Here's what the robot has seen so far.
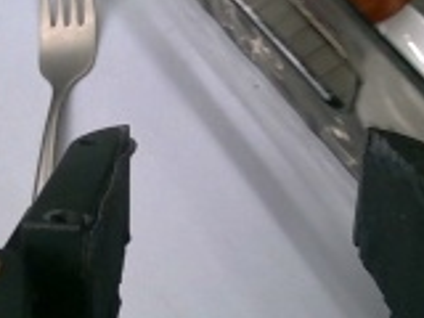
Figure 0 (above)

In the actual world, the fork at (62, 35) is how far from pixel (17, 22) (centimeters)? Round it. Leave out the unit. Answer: 2
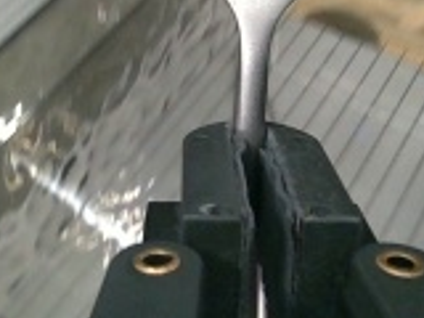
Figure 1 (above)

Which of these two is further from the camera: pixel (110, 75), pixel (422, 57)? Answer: pixel (422, 57)
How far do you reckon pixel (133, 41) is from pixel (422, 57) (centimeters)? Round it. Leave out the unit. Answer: 15
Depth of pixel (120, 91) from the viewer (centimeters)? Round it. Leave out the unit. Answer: 22
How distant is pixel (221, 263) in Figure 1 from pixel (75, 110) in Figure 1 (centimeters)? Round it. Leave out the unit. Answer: 14
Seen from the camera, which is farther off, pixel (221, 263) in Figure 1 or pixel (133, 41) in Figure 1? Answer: pixel (133, 41) in Figure 1
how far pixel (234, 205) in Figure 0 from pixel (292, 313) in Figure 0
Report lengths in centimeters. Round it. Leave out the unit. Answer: 4
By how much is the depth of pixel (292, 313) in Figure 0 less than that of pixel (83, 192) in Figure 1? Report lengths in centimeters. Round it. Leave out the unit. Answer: 6
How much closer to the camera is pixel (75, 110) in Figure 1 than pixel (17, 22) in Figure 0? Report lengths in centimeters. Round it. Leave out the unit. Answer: 3
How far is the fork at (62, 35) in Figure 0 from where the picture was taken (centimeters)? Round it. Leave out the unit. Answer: 23
